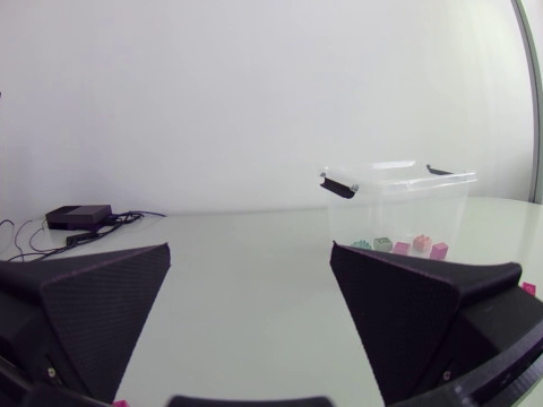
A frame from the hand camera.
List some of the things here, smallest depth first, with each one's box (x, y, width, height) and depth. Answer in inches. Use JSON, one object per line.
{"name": "clear plastic box", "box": [321, 161, 155, 97], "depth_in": 12.9}
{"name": "pink cube", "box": [393, 242, 18, 12], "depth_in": 13.9}
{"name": "pink cube", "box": [413, 234, 18, 18], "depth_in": 14.2}
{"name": "pink cube", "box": [430, 243, 18, 17], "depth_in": 14.8}
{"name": "black cable", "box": [7, 211, 159, 50], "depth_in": 29.8}

